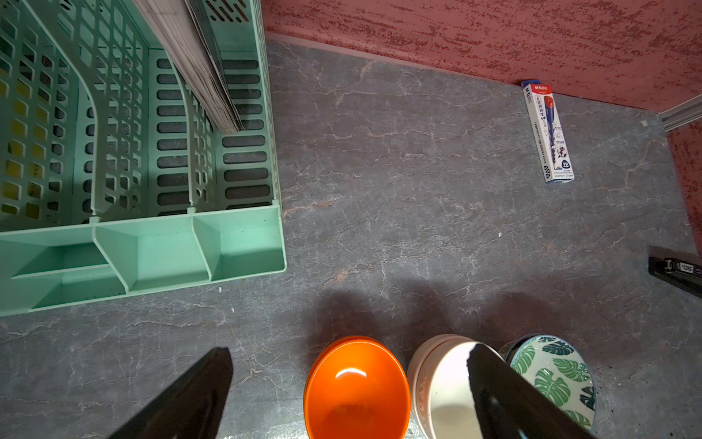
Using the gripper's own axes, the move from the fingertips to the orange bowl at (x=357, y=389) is 1.0 cm to the right, 21.9 cm down and 11.5 cm forward.
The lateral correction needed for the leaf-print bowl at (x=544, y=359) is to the right.
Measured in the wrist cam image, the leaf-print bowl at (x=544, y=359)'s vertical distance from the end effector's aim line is 22.8 cm down.
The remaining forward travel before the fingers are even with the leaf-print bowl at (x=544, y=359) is 15.7 cm.
